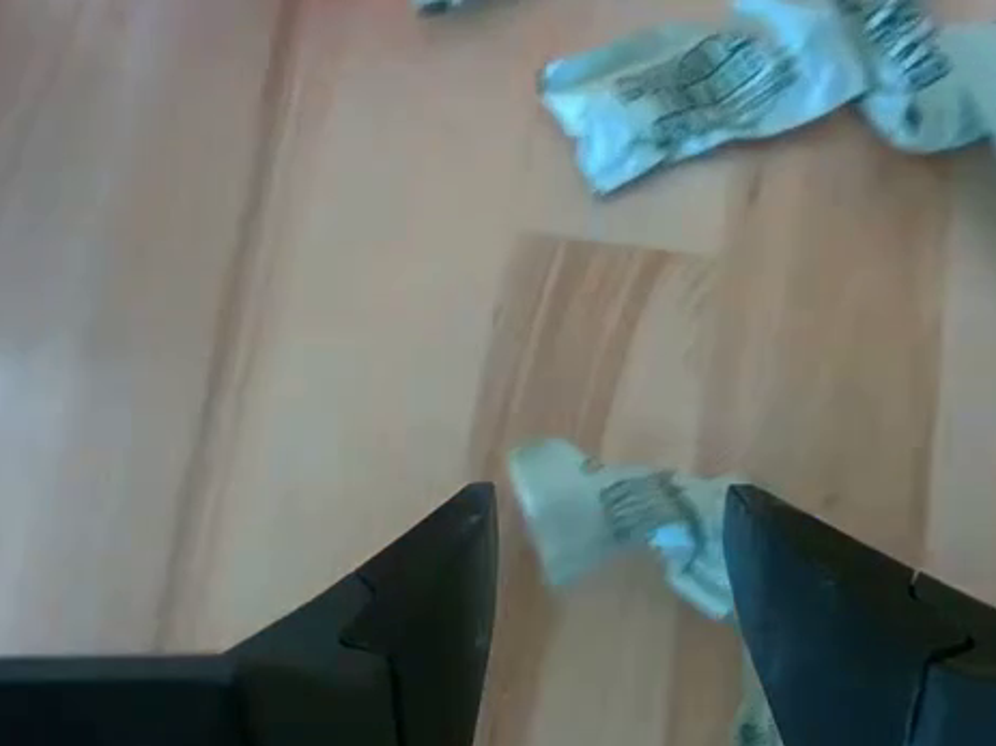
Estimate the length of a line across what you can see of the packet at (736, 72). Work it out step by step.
Physical size ≈ 5.8 cm
Edge pixels: (563, 133), (844, 36)
Apparent size = sqrt((844 - 563)^2 + (133 - 36)^2) = 297 px
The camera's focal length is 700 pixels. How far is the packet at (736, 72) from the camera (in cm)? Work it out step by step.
Depth = focal length * physical size / apparent size = 700 * 5.8 / 297 = 13.7 cm
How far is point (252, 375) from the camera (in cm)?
14.1
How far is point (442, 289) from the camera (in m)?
0.142
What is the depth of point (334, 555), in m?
0.135
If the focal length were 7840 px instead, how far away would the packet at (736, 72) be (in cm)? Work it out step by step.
Depth = focal length * physical size / apparent size = 7840 * 5.8 / 297 = 153.1 cm
